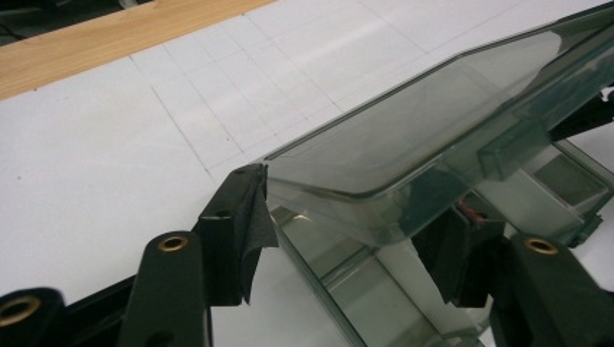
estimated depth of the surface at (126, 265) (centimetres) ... 20.6
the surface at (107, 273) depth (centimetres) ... 20.1
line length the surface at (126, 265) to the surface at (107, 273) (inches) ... 0.5
